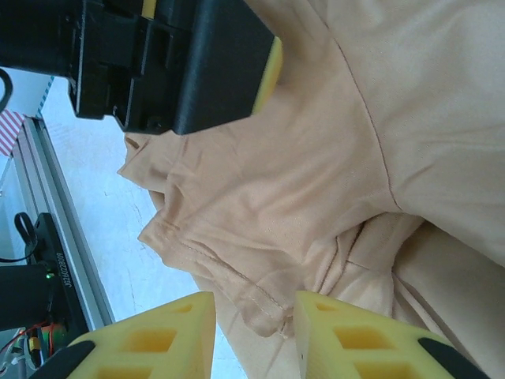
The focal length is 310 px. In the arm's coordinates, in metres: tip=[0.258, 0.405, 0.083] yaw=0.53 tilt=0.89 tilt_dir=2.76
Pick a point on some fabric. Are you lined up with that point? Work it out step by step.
Fabric: pixel (375, 138)
Where the gripper would land if lowered vertically: (339, 287)
Offset right in the picture ≈ 0.025 m
Offset up in the picture ≈ 0.064 m
Picture right, in the arm's axes = (cos(yaw), sin(yaw)) = (cos(0.53), sin(0.53)) = (0.863, 0.506)
Picture up, in the arm's axes = (-sin(yaw), cos(yaw)) = (-0.506, 0.863)
Move = offset right × picture right + offset up × picture up = 0.025 × (0.863, 0.506) + 0.064 × (-0.506, 0.863) = (-0.011, 0.068) m
Goal = tip + move = (0.258, 0.405) + (-0.011, 0.068) = (0.247, 0.473) m
Distance to move = √((-0.011)² + 0.068²) = 0.069 m
Lined up (within 0.02 m)? 0.069 ≥ 0.02, so no
